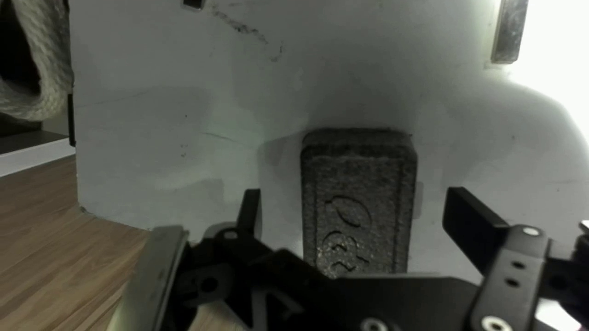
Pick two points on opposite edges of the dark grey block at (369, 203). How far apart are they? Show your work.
Actual size: about 4.8 cm
Edges: (302, 203), (413, 203)
Size in the image = 413 - 302 = 111 px
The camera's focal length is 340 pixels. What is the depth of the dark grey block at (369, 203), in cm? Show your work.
Depth = focal length * actual size / size in the image = 340 * 4.8 / 111 = 14.7 cm
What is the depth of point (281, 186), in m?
0.182
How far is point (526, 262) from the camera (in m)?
0.094
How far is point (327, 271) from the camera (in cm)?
15.8
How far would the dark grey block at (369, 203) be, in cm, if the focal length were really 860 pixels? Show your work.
Depth = focal length * actual size / size in the image = 860 * 4.8 / 111 = 37.2 cm
